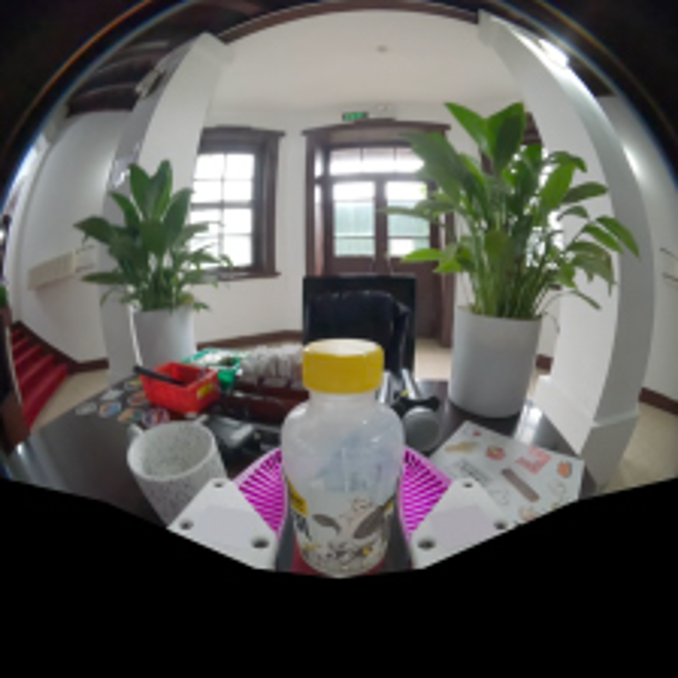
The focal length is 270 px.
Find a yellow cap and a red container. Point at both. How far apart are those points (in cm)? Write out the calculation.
Yellow cap: pixel (331, 364), depth ≈ 9.6 cm
Red container: pixel (201, 385), depth ≈ 38.8 cm
Offset across the image ≈ 23.4 cm
Depth offset = 38.8 - 9.6 = 29.2 cm
Distance = sqrt(offset across the image^2 + depth offset^2) = sqrt(23.4^2 + 29.2^2) = 37.4 cm
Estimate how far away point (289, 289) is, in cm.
343.3
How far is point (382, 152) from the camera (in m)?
3.018
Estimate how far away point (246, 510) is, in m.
0.078
